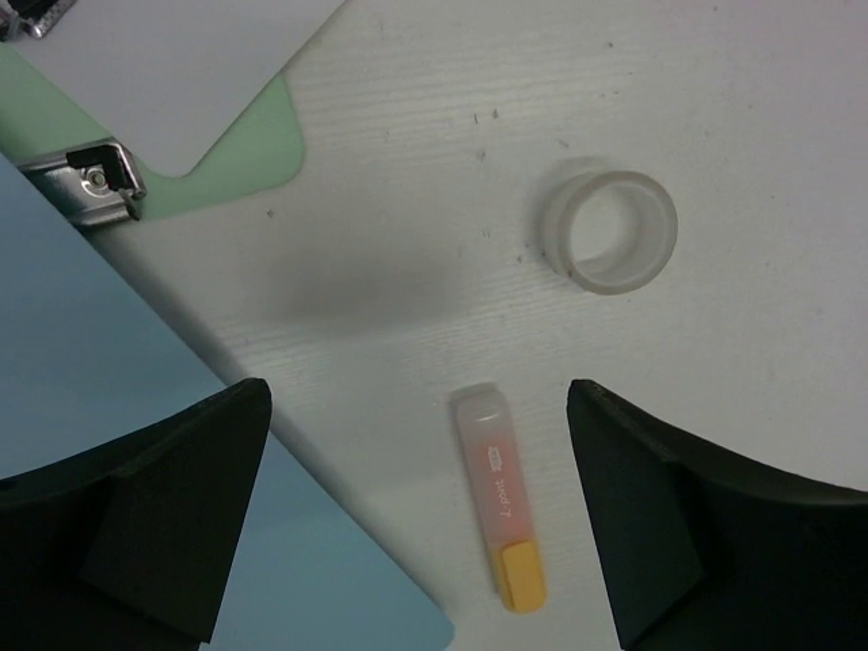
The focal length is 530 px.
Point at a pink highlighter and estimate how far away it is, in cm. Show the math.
Position in the image: (483, 419)
Edge pixels: (476, 507), (526, 495)
Size in the image = √((526 − 476)² + (507 − 495)²) = 51 px
Physical size ≈ 2.4 cm
Depth = focal length × physical size / size in the image = 530 × 2.4 / 51 = 24.9 cm
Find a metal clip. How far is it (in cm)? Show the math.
Position in the image: (91, 182)
Edge pixels: (47, 199), (139, 174)
Size in the image = √((139 − 47)² + (199 − 174)²) = 95 px
Physical size ≈ 3.2 cm
Depth = focal length × physical size / size in the image = 530 × 3.2 / 95 = 17.9 cm
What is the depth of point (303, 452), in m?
0.233
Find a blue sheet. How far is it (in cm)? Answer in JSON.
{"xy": [95, 369], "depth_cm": 19.9}
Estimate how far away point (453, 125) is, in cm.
20.4
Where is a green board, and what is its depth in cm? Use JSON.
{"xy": [258, 155], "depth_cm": 19.5}
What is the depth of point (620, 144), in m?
0.216
